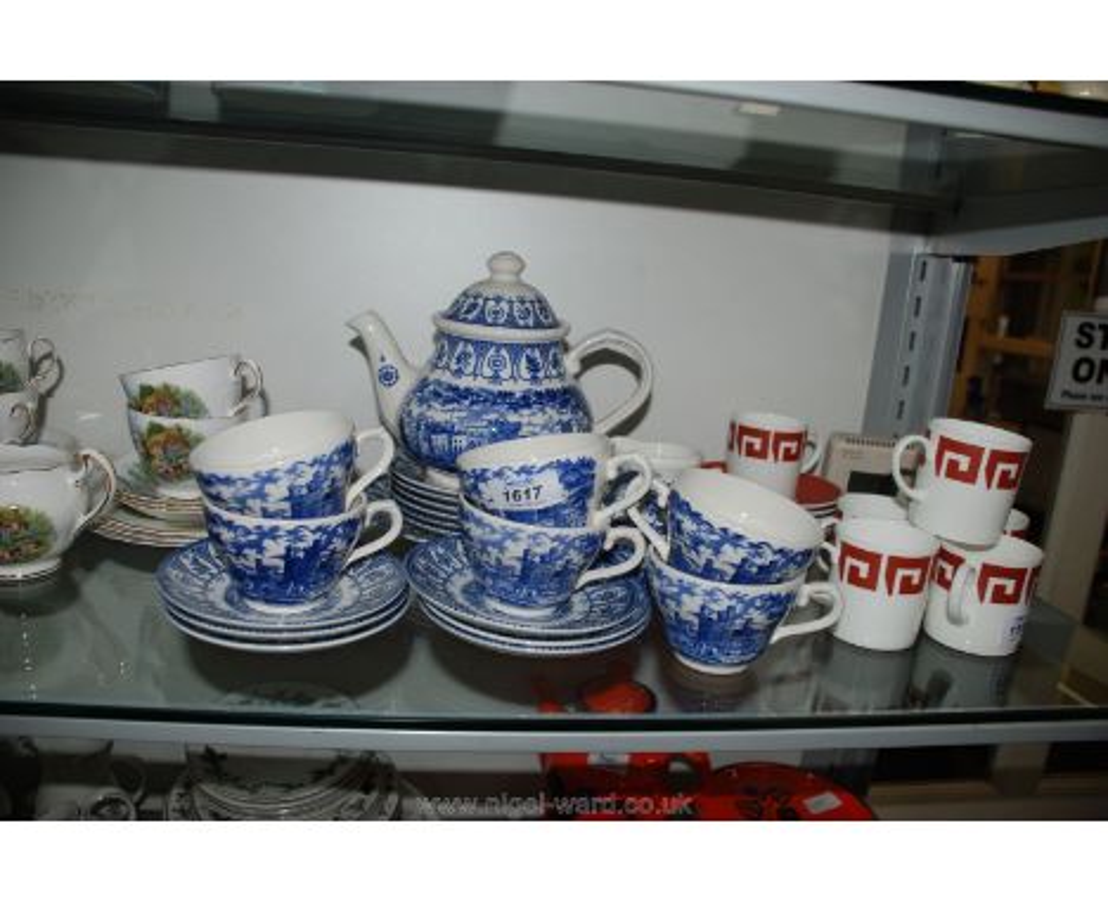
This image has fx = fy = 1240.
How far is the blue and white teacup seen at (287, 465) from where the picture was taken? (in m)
0.718 m.
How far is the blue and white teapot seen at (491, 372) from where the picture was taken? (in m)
0.825 m.
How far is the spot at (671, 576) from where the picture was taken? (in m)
0.735 m.
